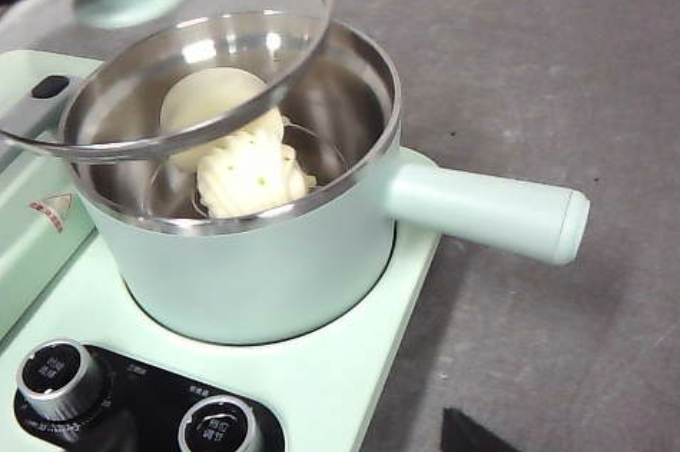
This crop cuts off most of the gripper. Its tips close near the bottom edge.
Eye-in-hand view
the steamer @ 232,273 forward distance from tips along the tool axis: 5.9 inches
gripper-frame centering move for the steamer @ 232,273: left by 0.9 inches, then down by 1.0 inches
